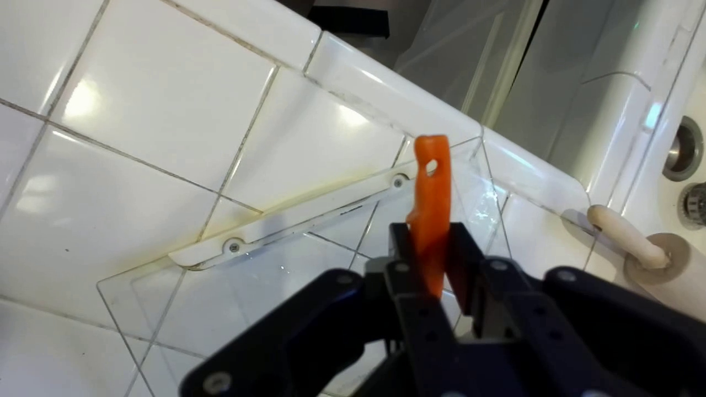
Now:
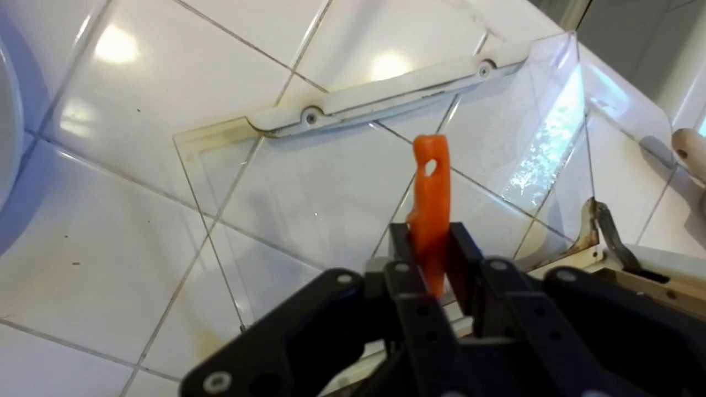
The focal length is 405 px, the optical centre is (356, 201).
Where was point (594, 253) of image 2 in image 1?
hidden
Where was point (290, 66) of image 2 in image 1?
[216, 190]
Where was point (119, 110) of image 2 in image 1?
[47, 251]
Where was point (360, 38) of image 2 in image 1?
[283, 156]
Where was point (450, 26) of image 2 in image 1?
[369, 134]
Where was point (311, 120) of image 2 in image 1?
[234, 249]
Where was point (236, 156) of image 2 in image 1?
[168, 281]
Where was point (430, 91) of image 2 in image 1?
[348, 207]
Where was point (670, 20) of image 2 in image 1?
[585, 92]
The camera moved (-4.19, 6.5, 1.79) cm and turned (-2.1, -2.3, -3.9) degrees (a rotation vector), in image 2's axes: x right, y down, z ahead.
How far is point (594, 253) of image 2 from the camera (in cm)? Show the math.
Same point in image 1: hidden, so can't triangulate
Depth: about 31.5 cm
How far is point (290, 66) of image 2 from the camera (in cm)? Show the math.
Same point in image 1: (216, 190)
Lens distortion: small
Without the rotation = (216, 190) rotated by (2.1, 2.3, 3.9) degrees = (235, 167)
Disparity in y = 167 - 66 = 101 px
Pixels from centre = 167 - 201 = -34 px
Depth = (focal length * move down - pixels from centre * move ahead) / disparity = (405 * 6.5 - (-34) * 1.79) / 101 = (2632.5 - (-60.86)) / 101 = 2693.36 / 101 = 26.7 cm
